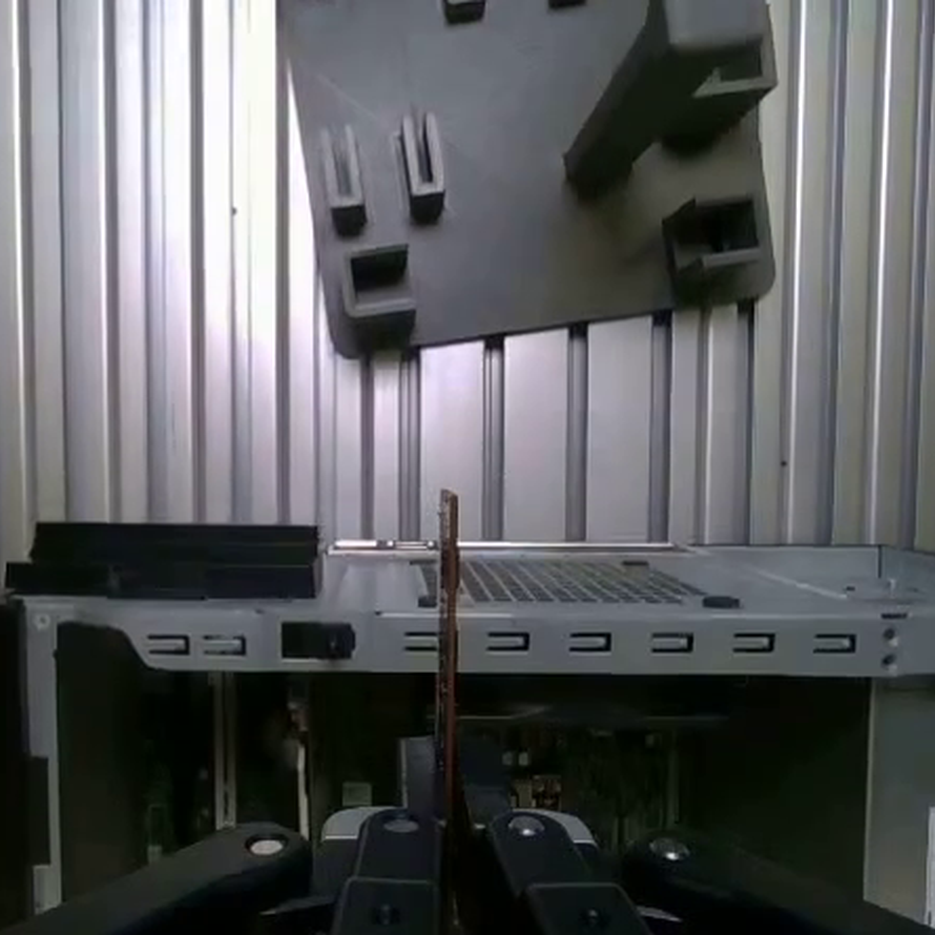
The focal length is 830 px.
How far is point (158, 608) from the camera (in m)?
0.223
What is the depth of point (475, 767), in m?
0.146
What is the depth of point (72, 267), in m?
0.382
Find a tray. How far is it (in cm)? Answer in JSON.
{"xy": [543, 190], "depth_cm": 37.4}
